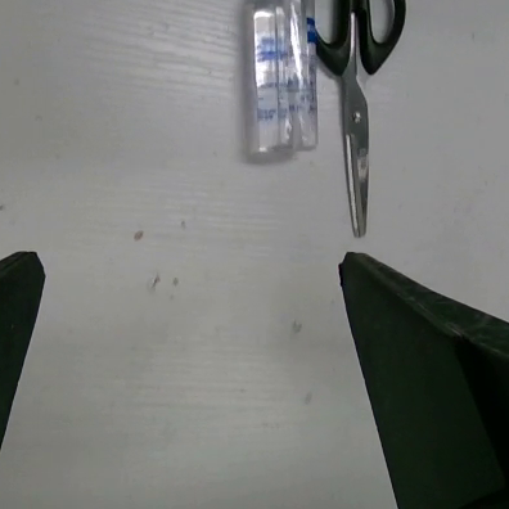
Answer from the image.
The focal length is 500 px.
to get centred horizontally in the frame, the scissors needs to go left.
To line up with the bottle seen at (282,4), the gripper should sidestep right.
